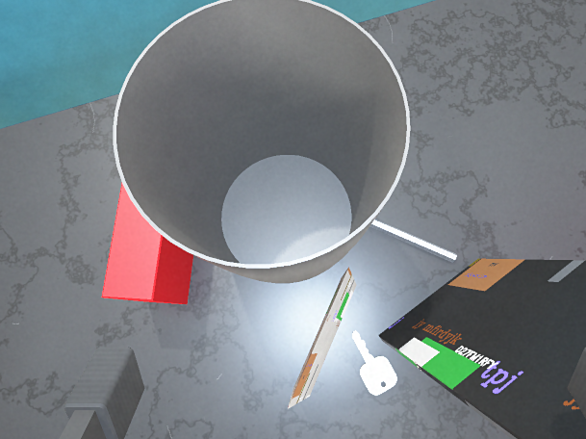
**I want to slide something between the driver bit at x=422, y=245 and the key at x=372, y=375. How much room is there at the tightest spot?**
78 millimeters

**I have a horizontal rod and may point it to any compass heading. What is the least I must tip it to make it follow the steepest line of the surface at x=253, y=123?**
87°

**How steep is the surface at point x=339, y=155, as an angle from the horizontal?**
86°

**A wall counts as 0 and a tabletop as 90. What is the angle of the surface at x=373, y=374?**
90°

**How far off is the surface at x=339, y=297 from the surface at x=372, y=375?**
82 millimeters

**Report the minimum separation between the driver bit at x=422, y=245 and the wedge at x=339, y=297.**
46 millimeters

